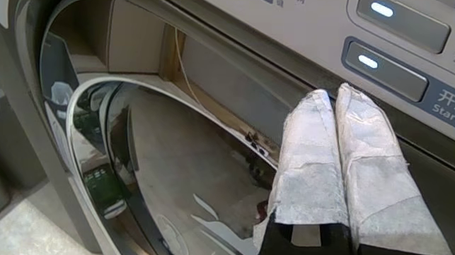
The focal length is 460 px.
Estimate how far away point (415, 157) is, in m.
0.149
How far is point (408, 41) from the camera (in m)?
0.127
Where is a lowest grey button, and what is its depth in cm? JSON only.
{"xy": [396, 18], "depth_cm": 12.5}
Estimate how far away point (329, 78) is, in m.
0.151
